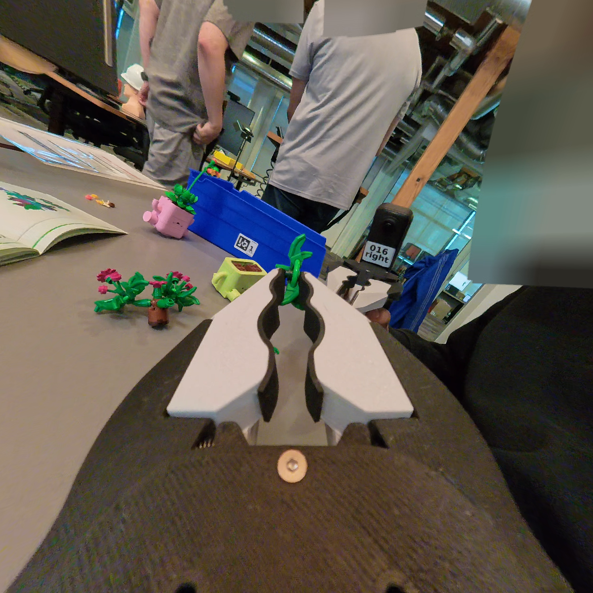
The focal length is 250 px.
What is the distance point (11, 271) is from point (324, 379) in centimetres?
25.9

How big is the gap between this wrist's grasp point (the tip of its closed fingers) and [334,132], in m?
1.044

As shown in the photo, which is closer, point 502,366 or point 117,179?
point 502,366

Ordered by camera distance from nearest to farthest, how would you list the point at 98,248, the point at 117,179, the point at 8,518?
1. the point at 8,518
2. the point at 98,248
3. the point at 117,179

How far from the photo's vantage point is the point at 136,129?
2036 millimetres

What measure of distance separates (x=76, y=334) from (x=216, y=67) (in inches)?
44.21

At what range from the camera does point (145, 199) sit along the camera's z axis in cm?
50.4

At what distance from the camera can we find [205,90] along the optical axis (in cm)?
94.8

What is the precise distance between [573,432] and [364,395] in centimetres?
22.0

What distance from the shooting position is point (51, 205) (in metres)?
0.269

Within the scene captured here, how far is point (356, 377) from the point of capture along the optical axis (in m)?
0.073

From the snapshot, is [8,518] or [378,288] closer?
[8,518]

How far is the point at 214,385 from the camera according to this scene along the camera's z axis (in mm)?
71

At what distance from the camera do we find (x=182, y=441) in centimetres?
5.8

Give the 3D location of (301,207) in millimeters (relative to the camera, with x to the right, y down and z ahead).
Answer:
(24, -416, 1159)

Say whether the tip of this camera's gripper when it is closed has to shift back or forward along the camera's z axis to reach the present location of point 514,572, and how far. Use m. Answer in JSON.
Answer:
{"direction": "back", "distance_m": 0.114}

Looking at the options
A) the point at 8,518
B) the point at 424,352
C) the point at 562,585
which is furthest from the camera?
the point at 424,352

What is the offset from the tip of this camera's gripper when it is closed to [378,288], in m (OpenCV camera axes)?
(0.088, 0.005, 0.113)

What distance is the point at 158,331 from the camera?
0.216 m

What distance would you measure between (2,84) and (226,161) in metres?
3.009

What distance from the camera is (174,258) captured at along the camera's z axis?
0.349 m

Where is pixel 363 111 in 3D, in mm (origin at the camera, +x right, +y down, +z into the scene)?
(256, -706, 952)

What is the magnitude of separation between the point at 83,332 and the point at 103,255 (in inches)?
5.01

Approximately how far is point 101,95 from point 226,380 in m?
2.614

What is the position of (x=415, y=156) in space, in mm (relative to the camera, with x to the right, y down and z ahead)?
(2329, -2741, 4879)

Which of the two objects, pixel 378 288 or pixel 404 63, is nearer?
pixel 378 288

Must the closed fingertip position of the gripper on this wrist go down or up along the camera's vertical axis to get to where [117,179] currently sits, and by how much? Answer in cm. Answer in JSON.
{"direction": "up", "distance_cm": 23.0}
